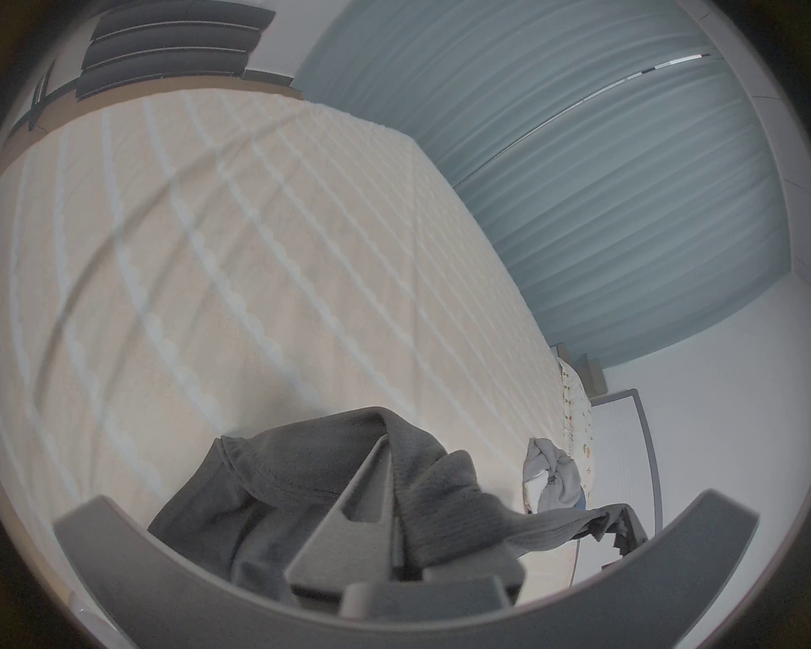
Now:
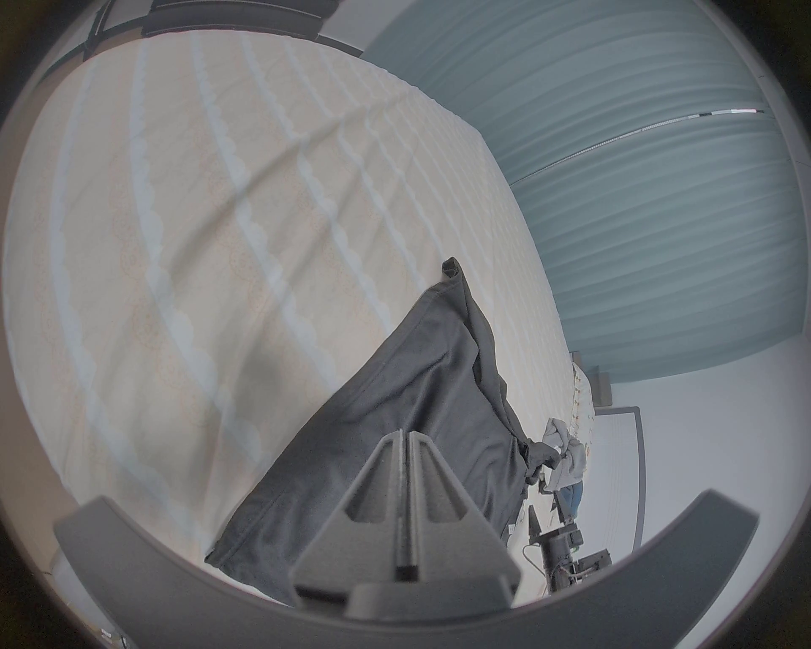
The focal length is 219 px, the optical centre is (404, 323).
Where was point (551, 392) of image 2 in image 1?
[530, 406]
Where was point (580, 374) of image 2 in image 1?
[567, 369]
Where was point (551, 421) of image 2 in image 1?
[533, 442]
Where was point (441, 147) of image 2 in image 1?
[340, 161]
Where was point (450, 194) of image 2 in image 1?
[342, 215]
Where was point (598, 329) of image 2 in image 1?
[578, 316]
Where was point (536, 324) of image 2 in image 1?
[496, 336]
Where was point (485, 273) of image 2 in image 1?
[398, 303]
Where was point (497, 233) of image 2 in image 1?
[427, 244]
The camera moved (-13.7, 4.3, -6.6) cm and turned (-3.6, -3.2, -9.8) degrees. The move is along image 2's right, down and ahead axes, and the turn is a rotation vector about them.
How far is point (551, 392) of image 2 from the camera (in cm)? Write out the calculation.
Match in image 1: (530, 406)
Lens distortion: too large to triangulate
Estimated depth ≈ 64.9 cm
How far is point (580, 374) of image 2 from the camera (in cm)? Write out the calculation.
Match in image 1: (567, 369)
Lens distortion: too large to triangulate
Estimated depth ≈ 115.3 cm
